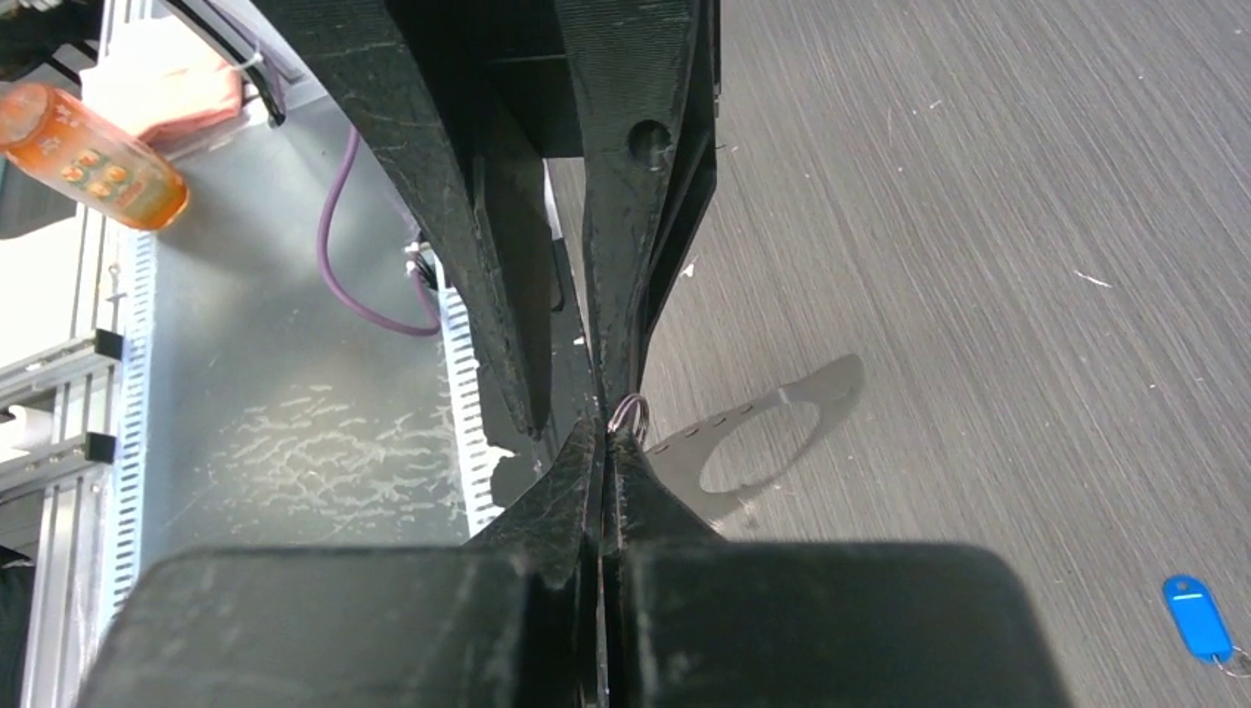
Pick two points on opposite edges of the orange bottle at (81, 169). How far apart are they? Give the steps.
Actual span ≈ 8.2 cm
Edge pixels: (66, 194), (110, 125)
Apparent span = √((110 - 66)² + (194 - 125)²) = 82 px
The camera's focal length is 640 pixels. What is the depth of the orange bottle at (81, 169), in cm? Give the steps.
Depth = focal length × actual span / apparent span = 640 × 8.2 / 82 = 64.0 cm
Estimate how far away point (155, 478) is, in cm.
61.5
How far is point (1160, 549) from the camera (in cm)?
39.6
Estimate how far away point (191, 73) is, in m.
0.76
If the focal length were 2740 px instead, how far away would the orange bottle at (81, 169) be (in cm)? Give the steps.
Depth = focal length × actual span / apparent span = 2740 × 8.2 / 82 = 274.0 cm
